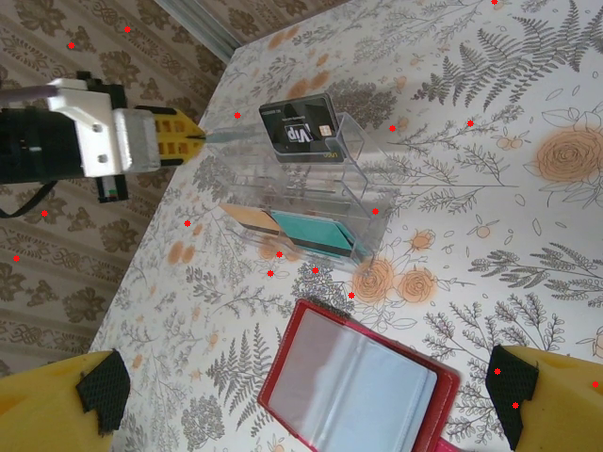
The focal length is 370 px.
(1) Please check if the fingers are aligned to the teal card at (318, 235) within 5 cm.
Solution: no
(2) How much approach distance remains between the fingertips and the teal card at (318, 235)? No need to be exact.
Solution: About 22 cm, forward only.
